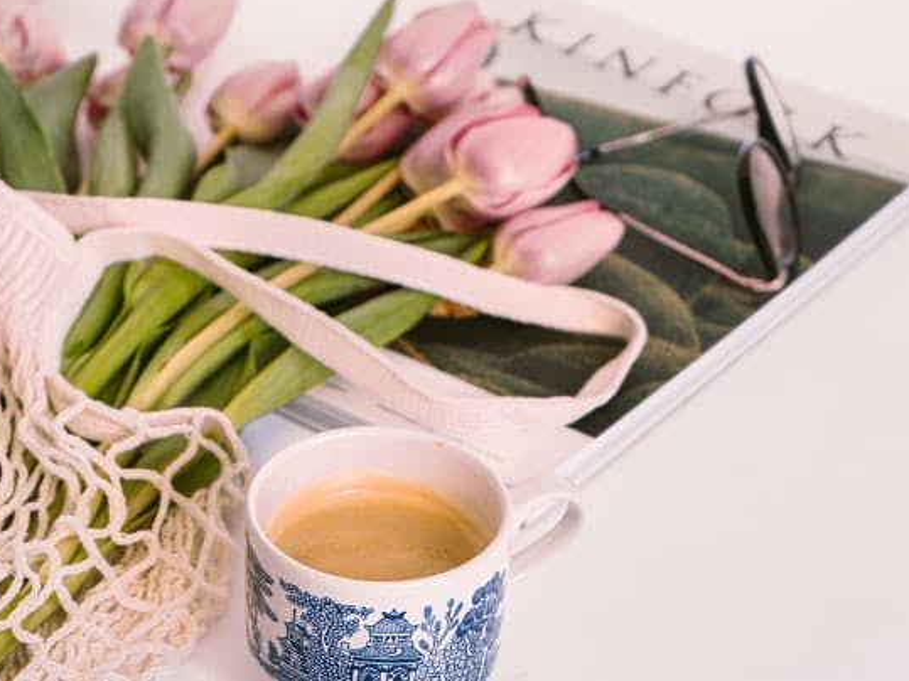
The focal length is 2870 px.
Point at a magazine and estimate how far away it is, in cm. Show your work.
Location: (673, 203)
Edge pixels: (304, 425), (830, 96)
Span in the image = √((830 − 304)² + (425 − 96)²) = 620 px
True span ≈ 25.0 cm
Depth = focal length × true span ÷ span in the image = 2870 × 25.0 ÷ 620 = 115.7 cm
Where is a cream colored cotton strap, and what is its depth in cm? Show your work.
Location: (368, 260)
Edge pixels: (29, 194), (621, 381)
Span in the image = √((621 − 29)² + (381 − 194)²) = 621 px
True span ≈ 22.8 cm
Depth = focal length × true span ÷ span in the image = 2870 × 22.8 ÷ 621 = 105.4 cm
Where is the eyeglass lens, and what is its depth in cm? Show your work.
Location: (769, 204)
Edge pixels: (754, 142), (785, 270)
Span in the image = √((785 − 754)² + (270 − 142)²) = 132 px
True span ≈ 5.2 cm
Depth = focal length × true span ÷ span in the image = 2870 × 5.2 ÷ 132 = 113.1 cm
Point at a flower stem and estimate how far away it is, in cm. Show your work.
Location: (282, 282)
Edge pixels: (127, 400), (457, 181)
Span in the image = √((457 − 127)² + (400 − 181)²) = 396 px
True span ≈ 14.3 cm
Depth = focal length × true span ÷ span in the image = 2870 × 14.3 ÷ 396 = 103.6 cm
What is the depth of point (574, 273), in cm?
107.8
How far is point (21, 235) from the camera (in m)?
1.025
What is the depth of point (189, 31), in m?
1.189
